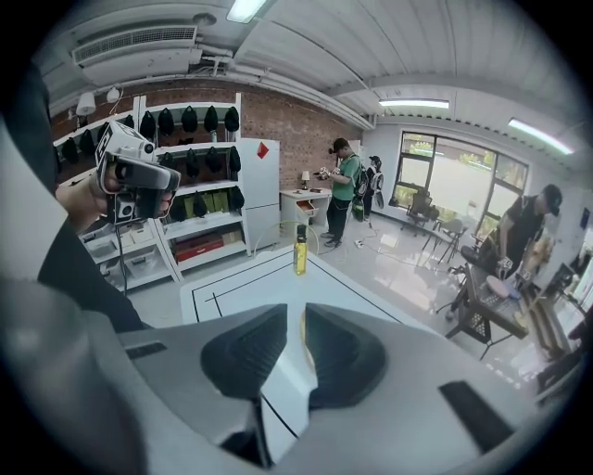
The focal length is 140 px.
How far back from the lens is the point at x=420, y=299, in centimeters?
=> 127.3 cm
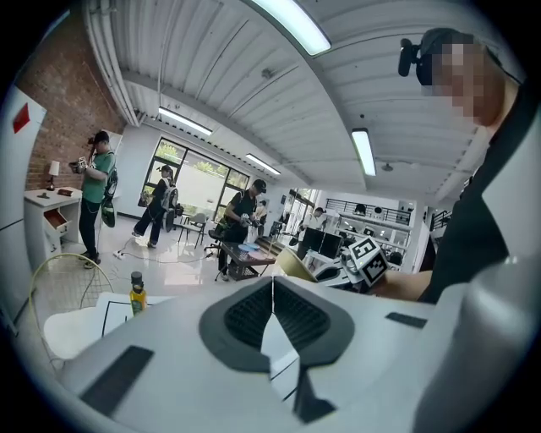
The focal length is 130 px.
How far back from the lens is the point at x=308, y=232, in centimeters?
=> 273.0 cm
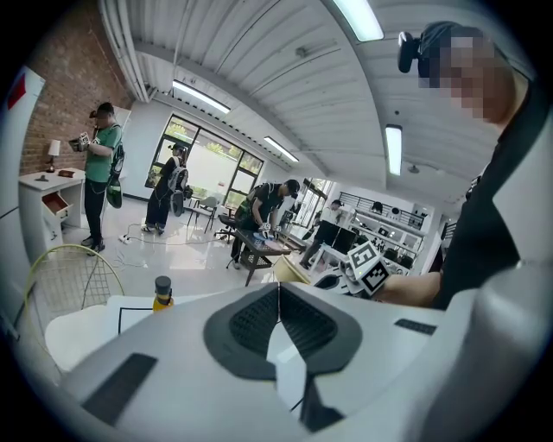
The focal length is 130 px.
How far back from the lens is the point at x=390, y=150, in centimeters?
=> 134.1 cm
